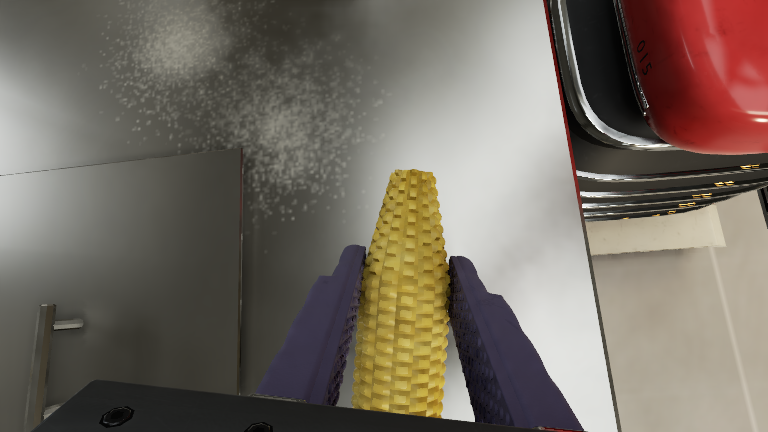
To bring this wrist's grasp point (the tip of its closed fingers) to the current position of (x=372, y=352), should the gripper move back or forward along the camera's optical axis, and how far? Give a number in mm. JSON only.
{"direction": "back", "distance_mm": 29}

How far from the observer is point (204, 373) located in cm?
28.5

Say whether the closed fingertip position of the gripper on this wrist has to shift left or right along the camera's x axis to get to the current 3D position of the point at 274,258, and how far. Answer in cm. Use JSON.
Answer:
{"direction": "left", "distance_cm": 9.6}

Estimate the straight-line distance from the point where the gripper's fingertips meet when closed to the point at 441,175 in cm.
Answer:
11.3

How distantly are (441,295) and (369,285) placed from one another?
34 mm

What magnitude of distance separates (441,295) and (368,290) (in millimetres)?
34

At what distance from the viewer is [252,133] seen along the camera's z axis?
32.4 cm

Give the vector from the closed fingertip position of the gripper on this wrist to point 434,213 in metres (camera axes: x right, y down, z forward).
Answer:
(0.013, -0.031, -0.018)

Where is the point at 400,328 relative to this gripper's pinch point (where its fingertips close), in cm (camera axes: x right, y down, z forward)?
(-0.4, 2.0, -3.5)

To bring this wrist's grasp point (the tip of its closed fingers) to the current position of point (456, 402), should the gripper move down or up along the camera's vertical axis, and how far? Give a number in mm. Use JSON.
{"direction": "down", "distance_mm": 96}

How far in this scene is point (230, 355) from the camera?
0.937 feet

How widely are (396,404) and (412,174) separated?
10.4 centimetres

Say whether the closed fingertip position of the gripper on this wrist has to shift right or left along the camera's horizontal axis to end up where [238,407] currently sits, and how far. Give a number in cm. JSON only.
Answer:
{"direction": "left", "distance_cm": 3.8}

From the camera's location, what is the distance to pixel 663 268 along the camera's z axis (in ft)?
3.52

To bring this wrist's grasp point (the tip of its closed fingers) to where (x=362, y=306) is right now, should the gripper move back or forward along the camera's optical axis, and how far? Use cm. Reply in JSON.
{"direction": "back", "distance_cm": 1.9}

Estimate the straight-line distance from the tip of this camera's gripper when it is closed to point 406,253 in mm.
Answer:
32

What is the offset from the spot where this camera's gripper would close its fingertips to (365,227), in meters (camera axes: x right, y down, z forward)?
(-0.025, -0.021, 0.090)

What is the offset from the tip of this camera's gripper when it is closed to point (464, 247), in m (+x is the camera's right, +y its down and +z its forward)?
(0.047, -0.007, 0.077)

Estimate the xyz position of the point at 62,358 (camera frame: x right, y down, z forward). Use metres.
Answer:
(-0.249, 0.110, 0.303)

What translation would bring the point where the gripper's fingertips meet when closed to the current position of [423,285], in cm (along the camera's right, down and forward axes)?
(0.6, 0.2, -3.1)
